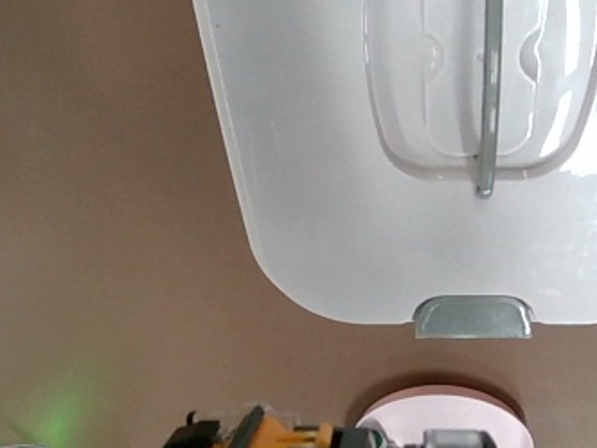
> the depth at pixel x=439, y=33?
0.285 metres
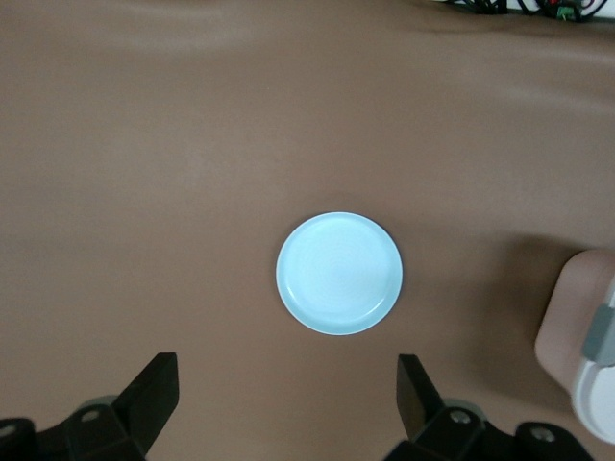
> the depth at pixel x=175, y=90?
0.556 metres
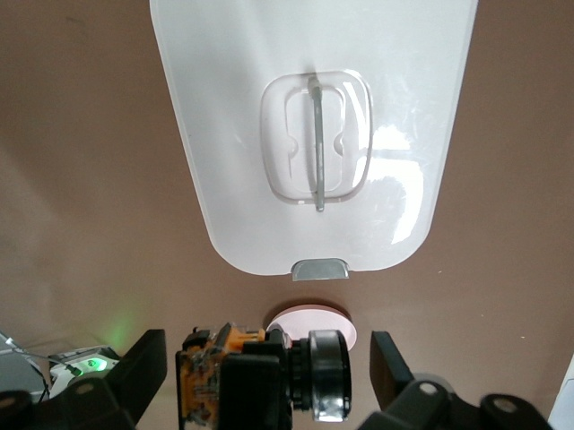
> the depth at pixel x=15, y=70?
0.419 metres
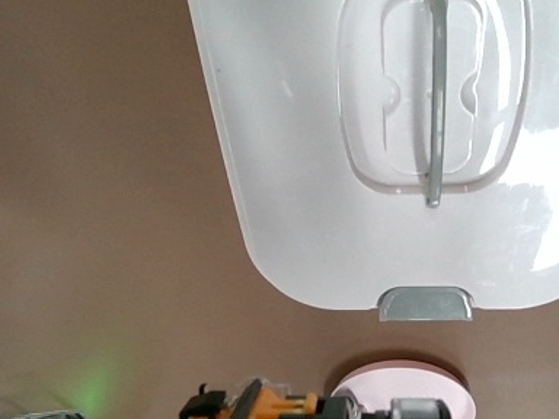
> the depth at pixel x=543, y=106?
0.286 metres
